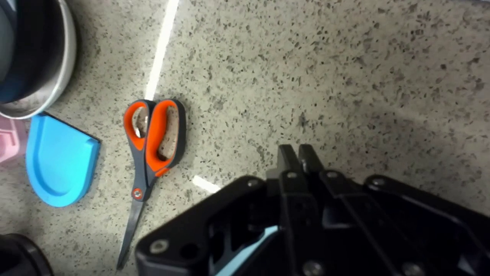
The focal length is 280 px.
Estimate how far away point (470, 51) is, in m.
0.198
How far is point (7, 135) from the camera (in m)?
0.368
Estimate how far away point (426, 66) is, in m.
0.208
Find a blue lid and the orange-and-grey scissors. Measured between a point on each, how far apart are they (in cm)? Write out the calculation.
Blue lid: pixel (62, 151), depth ≈ 34.8 cm
Orange-and-grey scissors: pixel (152, 167), depth ≈ 28.8 cm
Difference across the image ≈ 13.2 cm
Depth difference = 34.8 - 28.8 = 6.0 cm
Distance = sqrt(difference across the image^2 + depth difference^2) = sqrt(13.2^2 + 6.0^2) = 14.5 cm
